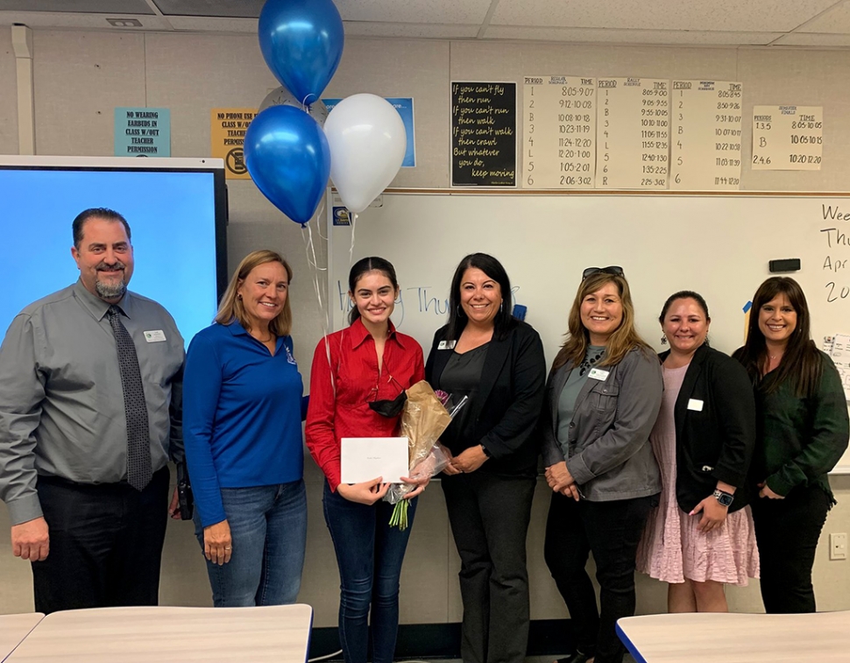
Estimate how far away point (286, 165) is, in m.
1.877
